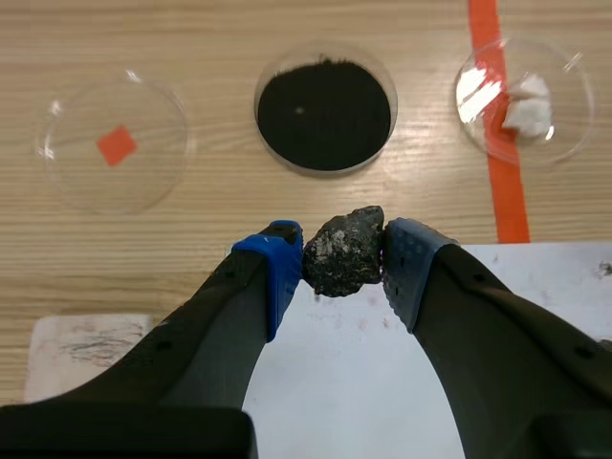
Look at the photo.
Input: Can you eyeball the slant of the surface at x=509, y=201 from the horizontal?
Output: 0 degrees.
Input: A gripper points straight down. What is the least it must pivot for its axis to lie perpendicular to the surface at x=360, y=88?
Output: 1 degree.
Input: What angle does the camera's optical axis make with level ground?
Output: 78 degrees.
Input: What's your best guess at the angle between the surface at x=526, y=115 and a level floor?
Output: 20 degrees.
